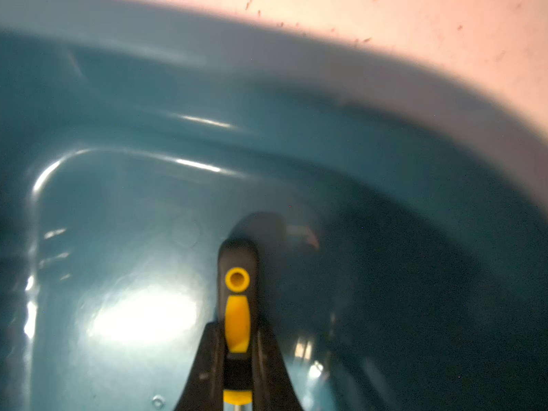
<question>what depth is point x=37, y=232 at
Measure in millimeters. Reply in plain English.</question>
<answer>From the lens, point x=37, y=232 is about 78 millimeters away.</answer>
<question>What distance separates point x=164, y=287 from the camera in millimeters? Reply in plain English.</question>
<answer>In this image, the depth of point x=164, y=287 is roughly 96 millimeters.</answer>
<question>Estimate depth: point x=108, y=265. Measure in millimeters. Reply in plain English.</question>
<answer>From the lens, point x=108, y=265 is about 90 millimeters away.</answer>
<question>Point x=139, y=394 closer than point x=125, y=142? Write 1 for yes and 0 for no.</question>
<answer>0</answer>
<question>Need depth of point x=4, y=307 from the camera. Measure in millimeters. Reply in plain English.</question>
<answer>Point x=4, y=307 has a depth from the camera of 77 millimeters.</answer>
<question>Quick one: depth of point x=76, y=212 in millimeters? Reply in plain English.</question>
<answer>Judging by eye, point x=76, y=212 is 81 millimeters from the camera.</answer>
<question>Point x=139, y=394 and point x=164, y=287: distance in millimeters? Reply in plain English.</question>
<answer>A straight line from point x=139, y=394 to point x=164, y=287 would be 49 millimeters long.</answer>
